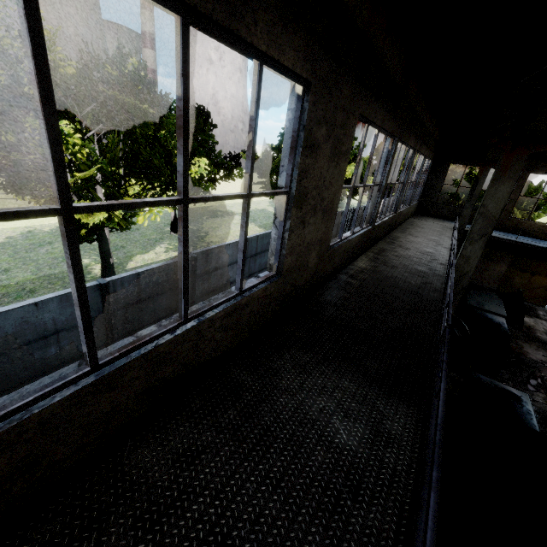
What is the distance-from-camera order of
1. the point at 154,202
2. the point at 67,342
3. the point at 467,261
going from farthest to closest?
the point at 467,261
the point at 67,342
the point at 154,202

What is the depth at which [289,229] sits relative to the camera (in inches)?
161

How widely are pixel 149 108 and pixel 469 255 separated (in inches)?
500

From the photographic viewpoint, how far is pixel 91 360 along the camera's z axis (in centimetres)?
216

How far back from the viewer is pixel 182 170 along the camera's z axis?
2.30 m

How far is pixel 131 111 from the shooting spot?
10570 mm

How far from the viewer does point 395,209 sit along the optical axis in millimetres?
12109

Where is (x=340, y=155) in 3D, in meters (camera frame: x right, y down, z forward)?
(1.18, -2.07, 4.82)

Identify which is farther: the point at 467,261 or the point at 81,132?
the point at 81,132

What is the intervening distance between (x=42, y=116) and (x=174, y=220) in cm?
2177

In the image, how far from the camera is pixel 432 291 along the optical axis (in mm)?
7016

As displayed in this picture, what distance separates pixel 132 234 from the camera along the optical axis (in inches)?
825

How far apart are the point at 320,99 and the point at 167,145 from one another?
8.90 m

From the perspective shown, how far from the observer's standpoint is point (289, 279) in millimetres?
4711

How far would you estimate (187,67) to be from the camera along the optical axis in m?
2.04

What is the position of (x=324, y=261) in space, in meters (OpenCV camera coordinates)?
(1.11, -0.27, 5.96)

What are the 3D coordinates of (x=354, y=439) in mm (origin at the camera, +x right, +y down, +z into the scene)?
(882, 1815, 2986)

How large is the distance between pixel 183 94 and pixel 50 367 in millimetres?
7246

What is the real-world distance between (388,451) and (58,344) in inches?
281

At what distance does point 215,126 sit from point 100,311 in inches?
726

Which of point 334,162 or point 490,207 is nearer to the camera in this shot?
point 334,162

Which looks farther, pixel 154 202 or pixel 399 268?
pixel 399 268

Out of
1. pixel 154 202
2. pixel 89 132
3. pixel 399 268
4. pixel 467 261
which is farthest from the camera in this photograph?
pixel 89 132
